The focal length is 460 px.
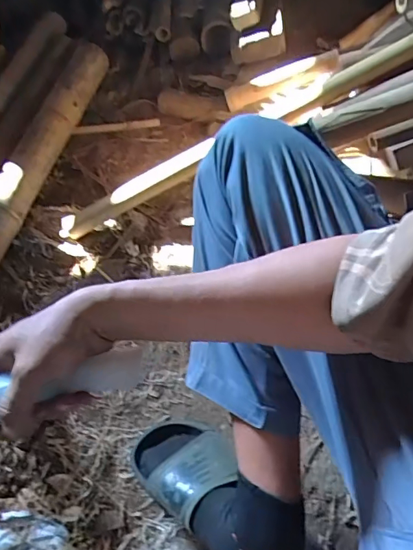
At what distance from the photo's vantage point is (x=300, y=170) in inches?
18.64

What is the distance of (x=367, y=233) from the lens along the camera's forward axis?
0.356 meters

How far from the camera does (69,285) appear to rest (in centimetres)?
84.9

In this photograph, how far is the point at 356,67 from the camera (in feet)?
2.673

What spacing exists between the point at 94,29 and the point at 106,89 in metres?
0.411

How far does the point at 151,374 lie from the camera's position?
726 millimetres

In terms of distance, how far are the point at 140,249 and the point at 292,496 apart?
513 mm

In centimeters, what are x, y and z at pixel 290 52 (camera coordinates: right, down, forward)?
(21.0, -55.4, 115.2)

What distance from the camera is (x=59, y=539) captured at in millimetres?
613

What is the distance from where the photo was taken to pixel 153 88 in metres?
1.231

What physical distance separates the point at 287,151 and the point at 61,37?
1.103 metres

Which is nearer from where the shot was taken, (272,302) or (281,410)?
(272,302)

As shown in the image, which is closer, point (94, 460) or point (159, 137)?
point (94, 460)

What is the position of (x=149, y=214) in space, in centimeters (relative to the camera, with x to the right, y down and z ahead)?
(-11.6, -12.3, 93.5)

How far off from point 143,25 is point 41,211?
0.750 metres

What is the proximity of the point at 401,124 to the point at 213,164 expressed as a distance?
1.125 ft

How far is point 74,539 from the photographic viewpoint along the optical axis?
2.022 ft

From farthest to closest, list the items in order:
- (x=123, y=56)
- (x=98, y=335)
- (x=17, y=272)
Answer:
1. (x=123, y=56)
2. (x=17, y=272)
3. (x=98, y=335)

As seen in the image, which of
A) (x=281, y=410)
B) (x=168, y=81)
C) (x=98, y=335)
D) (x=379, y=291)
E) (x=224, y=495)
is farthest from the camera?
(x=168, y=81)

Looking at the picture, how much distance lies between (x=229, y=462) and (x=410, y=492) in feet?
0.962

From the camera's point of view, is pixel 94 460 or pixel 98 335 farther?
pixel 94 460

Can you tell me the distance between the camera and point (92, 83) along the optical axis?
1174mm

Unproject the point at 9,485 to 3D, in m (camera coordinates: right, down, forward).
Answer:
(-0.279, 0.299, 0.648)
